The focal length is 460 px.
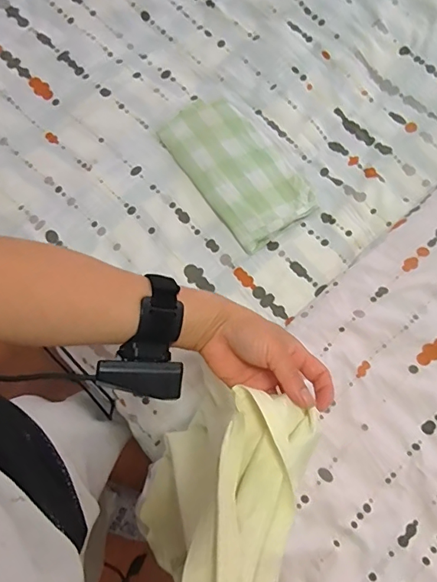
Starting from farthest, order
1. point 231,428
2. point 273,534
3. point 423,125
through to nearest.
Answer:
1. point 423,125
2. point 231,428
3. point 273,534

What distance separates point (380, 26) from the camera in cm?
80.3

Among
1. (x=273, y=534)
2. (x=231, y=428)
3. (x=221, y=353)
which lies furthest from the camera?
(x=221, y=353)

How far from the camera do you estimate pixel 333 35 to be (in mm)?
799

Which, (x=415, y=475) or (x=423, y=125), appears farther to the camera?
(x=423, y=125)

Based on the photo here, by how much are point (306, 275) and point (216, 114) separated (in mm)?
306

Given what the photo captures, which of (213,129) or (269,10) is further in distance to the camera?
(269,10)

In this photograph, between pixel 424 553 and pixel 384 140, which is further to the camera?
pixel 384 140

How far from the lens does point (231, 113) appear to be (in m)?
0.749

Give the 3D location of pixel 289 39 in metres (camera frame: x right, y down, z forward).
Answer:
(0.124, -0.440, 0.798)

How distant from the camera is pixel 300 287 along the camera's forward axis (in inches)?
26.81

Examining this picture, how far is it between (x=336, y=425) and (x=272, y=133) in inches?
18.69

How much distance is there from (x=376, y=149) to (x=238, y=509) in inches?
24.78

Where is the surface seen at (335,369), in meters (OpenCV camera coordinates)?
(0.154, 0.104, 0.605)

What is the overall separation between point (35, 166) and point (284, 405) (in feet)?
1.941

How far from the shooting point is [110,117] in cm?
76.3

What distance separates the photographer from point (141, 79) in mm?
780

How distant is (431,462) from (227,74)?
675 mm

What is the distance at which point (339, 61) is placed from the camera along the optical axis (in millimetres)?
790

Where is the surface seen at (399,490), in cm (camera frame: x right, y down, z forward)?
(23.0, 25.4, 58.2)

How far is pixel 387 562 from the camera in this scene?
0.565 m

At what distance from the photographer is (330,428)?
1.954ft

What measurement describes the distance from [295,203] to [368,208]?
0.119 metres
